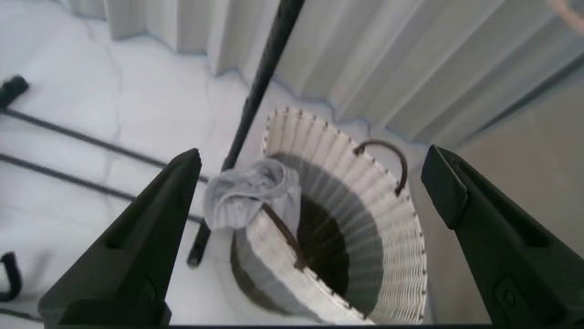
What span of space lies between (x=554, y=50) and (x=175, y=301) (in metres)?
1.507

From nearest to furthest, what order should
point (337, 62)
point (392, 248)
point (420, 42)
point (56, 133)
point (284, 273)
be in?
point (284, 273) < point (392, 248) < point (56, 133) < point (420, 42) < point (337, 62)

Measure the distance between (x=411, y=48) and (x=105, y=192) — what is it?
3.782 feet

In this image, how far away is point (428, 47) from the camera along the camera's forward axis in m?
1.073

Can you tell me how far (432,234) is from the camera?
118.6 centimetres

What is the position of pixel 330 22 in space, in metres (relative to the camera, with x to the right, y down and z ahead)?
(0.155, -0.524, 1.077)

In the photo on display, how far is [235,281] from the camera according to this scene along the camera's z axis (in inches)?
34.79

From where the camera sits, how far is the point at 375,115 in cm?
137.3

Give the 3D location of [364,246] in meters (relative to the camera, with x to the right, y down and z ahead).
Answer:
(0.209, 0.223, 0.809)

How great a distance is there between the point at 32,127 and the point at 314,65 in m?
0.997

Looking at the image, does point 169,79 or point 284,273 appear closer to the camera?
point 284,273

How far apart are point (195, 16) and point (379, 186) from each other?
95.6 centimetres

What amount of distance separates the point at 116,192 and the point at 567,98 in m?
1.442

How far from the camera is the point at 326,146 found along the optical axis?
759 millimetres

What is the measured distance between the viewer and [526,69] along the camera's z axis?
43.30 inches

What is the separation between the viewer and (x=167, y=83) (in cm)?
117.9

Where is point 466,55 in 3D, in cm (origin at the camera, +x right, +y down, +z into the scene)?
(66.5, -41.0, 108.4)

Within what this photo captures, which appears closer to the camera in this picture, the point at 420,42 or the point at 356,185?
the point at 356,185

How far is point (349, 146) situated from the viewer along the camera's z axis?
0.720 metres

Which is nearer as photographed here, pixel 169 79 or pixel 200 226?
pixel 200 226

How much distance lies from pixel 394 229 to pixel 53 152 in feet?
3.315

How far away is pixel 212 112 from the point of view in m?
1.185

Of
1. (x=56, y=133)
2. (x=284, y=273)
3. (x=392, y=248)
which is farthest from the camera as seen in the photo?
(x=56, y=133)
